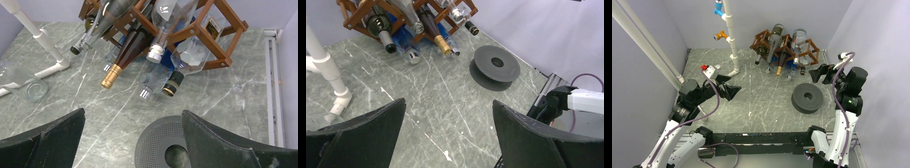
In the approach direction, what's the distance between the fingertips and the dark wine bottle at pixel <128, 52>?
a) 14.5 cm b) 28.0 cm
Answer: b) 28.0 cm
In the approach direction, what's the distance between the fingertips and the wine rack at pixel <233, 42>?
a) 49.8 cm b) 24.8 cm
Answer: b) 24.8 cm
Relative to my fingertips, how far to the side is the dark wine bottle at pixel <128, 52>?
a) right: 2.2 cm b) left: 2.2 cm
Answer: b) left: 2.2 cm
